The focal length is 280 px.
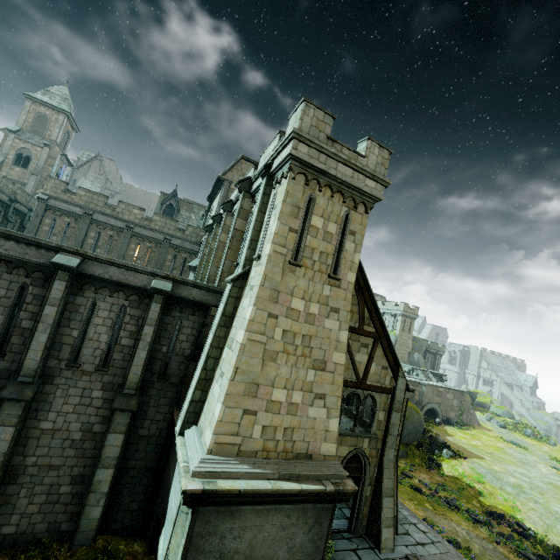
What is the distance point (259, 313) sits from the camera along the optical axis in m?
8.68

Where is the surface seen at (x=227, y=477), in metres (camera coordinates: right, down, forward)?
(-1.43, 5.32, 7.54)

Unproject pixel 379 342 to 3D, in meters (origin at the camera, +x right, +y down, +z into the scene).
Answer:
(4.77, 3.01, 13.45)

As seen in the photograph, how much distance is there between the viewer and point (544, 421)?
6588 centimetres

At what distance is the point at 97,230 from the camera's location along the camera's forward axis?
24125 mm

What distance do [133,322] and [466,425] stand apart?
159 feet

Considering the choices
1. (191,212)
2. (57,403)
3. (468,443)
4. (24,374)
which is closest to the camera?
(24,374)

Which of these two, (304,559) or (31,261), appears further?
(31,261)

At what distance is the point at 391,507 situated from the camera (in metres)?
12.6

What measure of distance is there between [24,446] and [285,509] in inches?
361

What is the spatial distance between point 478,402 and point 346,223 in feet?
209

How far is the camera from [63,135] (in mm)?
43125

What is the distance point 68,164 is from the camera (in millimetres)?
45625

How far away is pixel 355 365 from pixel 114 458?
33.2ft

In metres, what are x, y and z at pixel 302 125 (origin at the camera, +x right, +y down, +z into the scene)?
(0.74, -5.13, 9.30)

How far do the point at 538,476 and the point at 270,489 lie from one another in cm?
3396

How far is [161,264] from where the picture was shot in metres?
25.8

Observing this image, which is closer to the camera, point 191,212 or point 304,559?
point 304,559

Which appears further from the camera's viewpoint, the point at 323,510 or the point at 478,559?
the point at 478,559

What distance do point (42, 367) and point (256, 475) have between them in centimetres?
821

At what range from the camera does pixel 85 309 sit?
10617 millimetres

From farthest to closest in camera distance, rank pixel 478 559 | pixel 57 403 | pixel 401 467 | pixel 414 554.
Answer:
1. pixel 401 467
2. pixel 478 559
3. pixel 414 554
4. pixel 57 403

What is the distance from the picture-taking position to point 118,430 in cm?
1020
